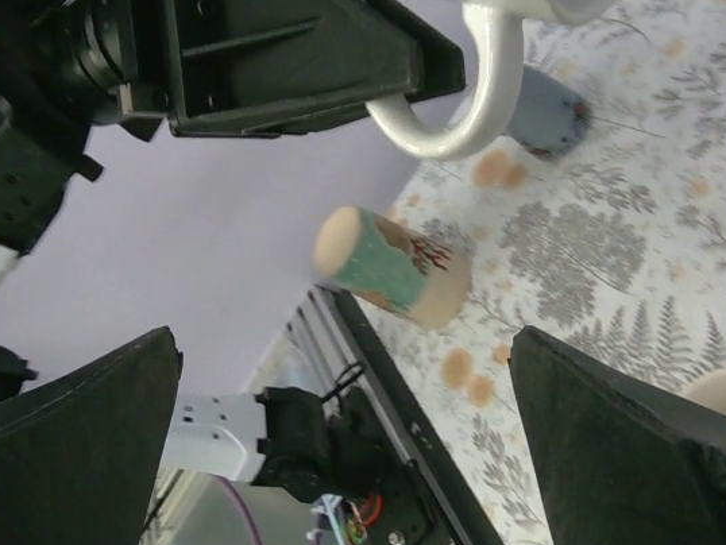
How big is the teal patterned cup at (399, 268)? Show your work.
Real span ≈ 15.7 cm
Edge pixels: (321, 231), (463, 300)
Span in the image = √((463 − 321)² + (300 − 231)²) = 158 px
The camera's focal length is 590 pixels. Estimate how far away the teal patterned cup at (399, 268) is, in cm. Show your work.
Depth = focal length × real span / span in the image = 590 × 15.7 / 158 = 58.6 cm
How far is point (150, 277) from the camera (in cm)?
76.5
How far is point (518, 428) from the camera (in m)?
0.482
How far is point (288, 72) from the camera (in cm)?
17.6
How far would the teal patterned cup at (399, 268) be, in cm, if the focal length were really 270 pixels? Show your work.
Depth = focal length × real span / span in the image = 270 × 15.7 / 158 = 26.8 cm
